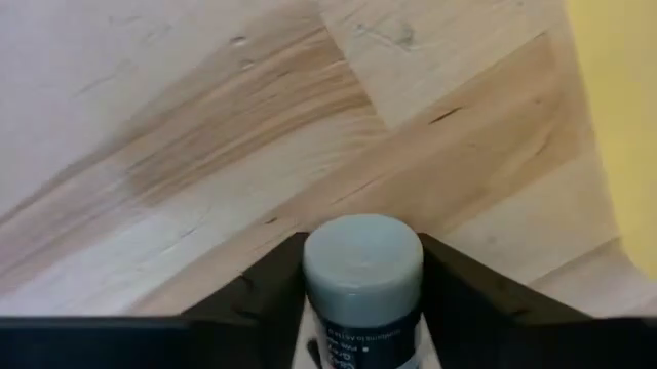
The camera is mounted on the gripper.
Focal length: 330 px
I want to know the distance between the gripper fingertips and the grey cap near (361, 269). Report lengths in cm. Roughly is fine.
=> 3
